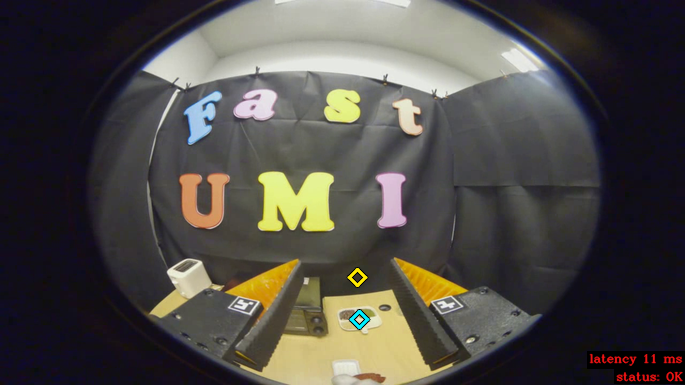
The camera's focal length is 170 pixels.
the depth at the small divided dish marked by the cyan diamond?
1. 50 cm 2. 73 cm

1

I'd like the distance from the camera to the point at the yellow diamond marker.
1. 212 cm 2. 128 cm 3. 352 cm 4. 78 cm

4

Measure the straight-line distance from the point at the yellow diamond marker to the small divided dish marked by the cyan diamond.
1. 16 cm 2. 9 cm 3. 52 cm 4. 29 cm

4

